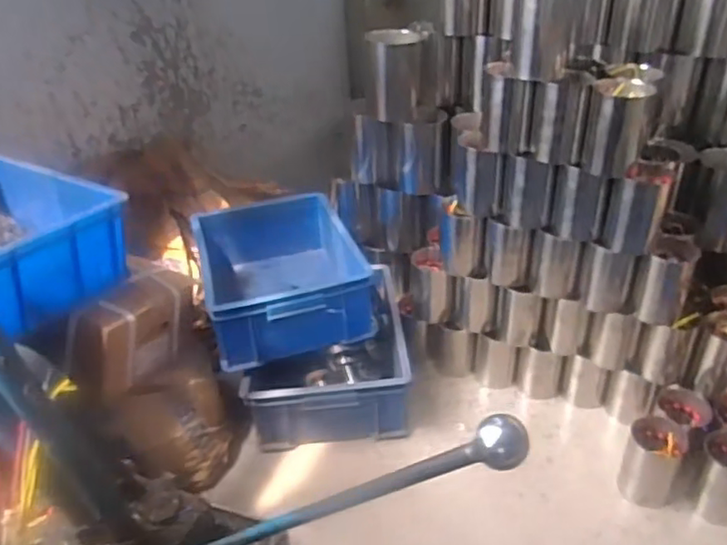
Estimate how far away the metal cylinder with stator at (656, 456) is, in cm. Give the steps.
Edges: (665, 417), (640, 506)
Real span ≈ 15.3 cm
Span in the image = √((665 - 640)² + (506 - 417)²) = 92 px
Focal length ≈ 620 px
Depth = focal length · real span / span in the image = 620 · 15.3 / 92 = 103.1 cm
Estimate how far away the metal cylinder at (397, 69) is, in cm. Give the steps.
Edges: (393, 28), (396, 122)
Real span ≈ 19.2 cm
Span in the image = √((396 - 393)² + (122 - 28)²) = 94 px
Depth = focal length · real span / span in the image = 620 · 19.2 / 94 = 126.6 cm
